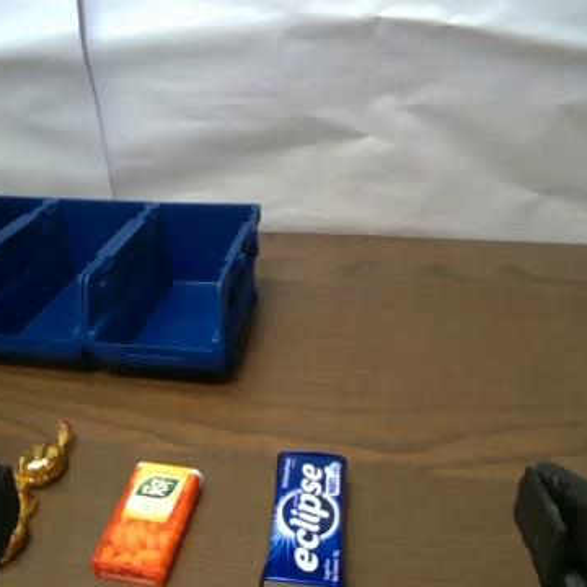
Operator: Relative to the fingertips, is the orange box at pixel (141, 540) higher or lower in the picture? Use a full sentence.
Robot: The orange box at pixel (141, 540) is lower in the picture.
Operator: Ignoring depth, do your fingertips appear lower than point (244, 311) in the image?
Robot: Yes.
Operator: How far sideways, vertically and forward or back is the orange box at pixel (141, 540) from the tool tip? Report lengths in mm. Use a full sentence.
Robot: In gripper coordinates, the offset from the fingertips to the orange box at pixel (141, 540) is 68 millimetres to the left, 156 millimetres down and 100 millimetres forward.
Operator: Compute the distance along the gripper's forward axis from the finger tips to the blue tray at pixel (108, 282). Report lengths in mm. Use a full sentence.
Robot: Ignoring sideways offset, the blue tray at pixel (108, 282) is ahead of the fingertips along the tool axis by 276 millimetres.
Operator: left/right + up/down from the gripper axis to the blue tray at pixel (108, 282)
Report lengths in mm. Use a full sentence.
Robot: In the tool frame, pointing the fingers straight at the blue tray at pixel (108, 282) calls for a shift of 127 millimetres to the left and 103 millimetres down.
